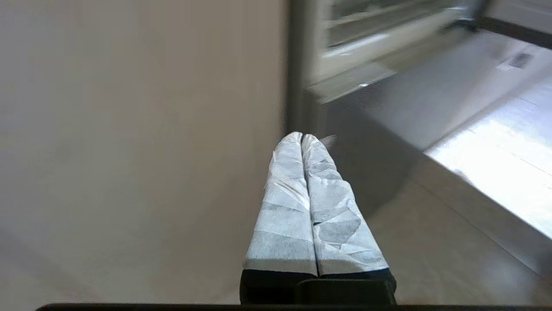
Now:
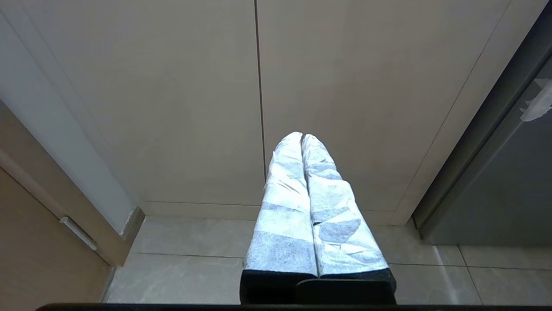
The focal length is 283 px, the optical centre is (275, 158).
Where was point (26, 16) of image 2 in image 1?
out of view
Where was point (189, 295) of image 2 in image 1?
out of view
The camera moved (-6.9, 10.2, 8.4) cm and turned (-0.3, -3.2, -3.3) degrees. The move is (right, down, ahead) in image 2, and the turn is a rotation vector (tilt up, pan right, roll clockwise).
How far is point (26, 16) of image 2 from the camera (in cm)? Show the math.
In image 1: out of view, so can't triangulate
Estimated depth ~ 53.2 cm
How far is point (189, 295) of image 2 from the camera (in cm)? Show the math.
In image 1: out of view, so can't triangulate
Estimated depth ~ 88.9 cm
